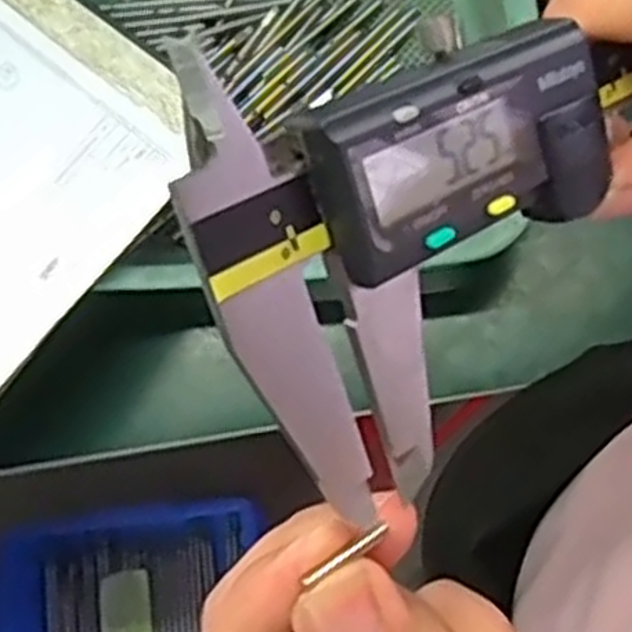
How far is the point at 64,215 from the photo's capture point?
50.8 centimetres

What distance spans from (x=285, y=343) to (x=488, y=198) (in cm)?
4.2

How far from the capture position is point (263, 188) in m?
0.148

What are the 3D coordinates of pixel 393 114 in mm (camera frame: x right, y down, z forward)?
(12, -31, 148)

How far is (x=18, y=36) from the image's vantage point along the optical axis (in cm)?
51.9

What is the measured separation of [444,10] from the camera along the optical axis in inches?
22.96

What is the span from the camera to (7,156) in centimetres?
51.3

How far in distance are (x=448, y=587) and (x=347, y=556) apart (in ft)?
0.167

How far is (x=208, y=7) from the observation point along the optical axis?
58.7 cm

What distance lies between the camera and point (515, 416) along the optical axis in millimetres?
479

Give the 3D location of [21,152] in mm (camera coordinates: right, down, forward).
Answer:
(-147, -84, 512)

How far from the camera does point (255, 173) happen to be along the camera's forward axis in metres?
0.147

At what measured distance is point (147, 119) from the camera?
50.2 cm

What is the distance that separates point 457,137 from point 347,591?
0.080 m

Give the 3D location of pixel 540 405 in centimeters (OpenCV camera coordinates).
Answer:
(11.2, 4.5, 47.6)
